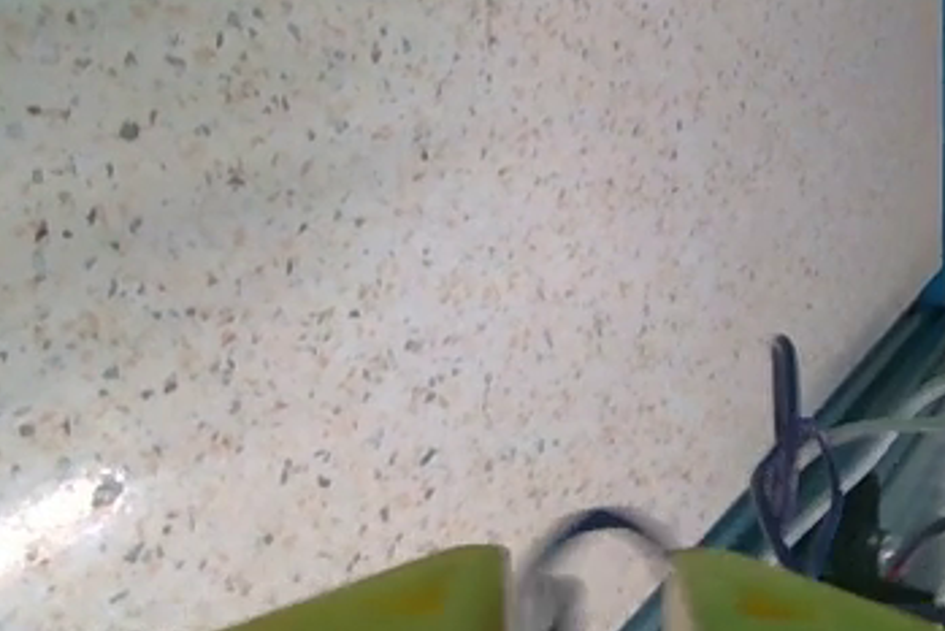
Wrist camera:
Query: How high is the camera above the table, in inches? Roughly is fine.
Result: 6 inches
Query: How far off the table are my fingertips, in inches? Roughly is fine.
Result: 5 inches
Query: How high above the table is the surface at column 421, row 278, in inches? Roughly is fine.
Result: 0 inches
